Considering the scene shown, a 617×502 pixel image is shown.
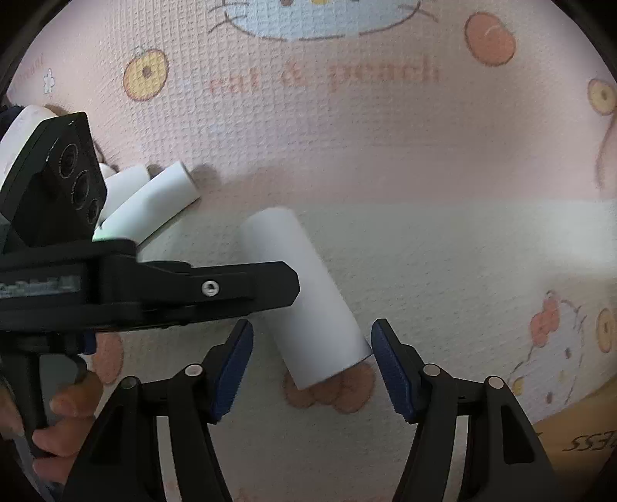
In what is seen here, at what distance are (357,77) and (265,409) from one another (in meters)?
0.264

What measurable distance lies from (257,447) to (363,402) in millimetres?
72

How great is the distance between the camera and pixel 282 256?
0.402 ft

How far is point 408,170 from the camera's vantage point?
0.186 meters

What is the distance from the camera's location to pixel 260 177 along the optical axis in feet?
0.663

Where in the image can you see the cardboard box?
[574, 435]

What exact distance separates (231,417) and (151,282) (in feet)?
0.365

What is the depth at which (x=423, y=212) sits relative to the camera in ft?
0.567

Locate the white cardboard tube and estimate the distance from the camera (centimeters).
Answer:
(305,296), 11.3 centimeters

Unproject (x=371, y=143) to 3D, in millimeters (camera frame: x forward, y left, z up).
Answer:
(190, -60, 107)

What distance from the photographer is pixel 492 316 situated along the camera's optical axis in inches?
5.09

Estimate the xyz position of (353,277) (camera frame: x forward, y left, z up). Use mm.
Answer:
(157, -32, -11)

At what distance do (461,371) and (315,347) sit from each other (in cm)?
10.3

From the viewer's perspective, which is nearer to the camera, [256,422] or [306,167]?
[256,422]

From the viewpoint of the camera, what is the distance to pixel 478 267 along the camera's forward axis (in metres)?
0.147

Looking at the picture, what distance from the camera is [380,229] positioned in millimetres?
171

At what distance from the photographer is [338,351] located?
0.330 feet

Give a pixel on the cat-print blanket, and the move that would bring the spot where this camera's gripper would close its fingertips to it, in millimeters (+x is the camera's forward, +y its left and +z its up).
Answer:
(385,162), offset (61, -70, 124)

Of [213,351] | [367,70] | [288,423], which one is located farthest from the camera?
[367,70]

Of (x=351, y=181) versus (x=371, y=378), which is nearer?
(x=371, y=378)
